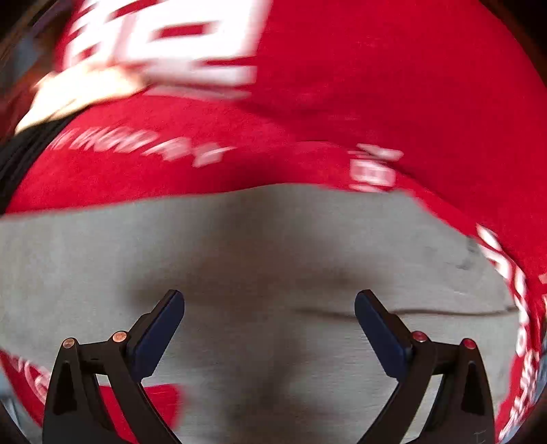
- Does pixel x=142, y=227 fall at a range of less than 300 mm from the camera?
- yes
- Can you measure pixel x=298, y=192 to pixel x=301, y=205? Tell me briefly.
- 13 mm or so.
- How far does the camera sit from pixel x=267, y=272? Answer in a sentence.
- It's about 149 mm away.
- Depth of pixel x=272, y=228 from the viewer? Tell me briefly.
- Close to 162 mm.
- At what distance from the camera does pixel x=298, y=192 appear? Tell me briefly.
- About 178 mm.
